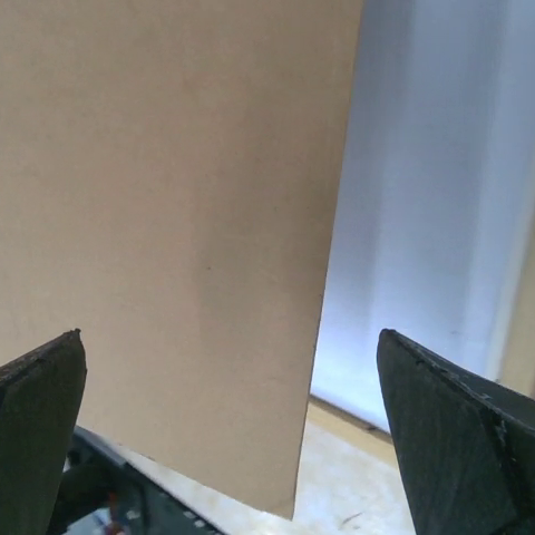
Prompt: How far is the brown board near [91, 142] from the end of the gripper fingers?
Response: 11 centimeters.

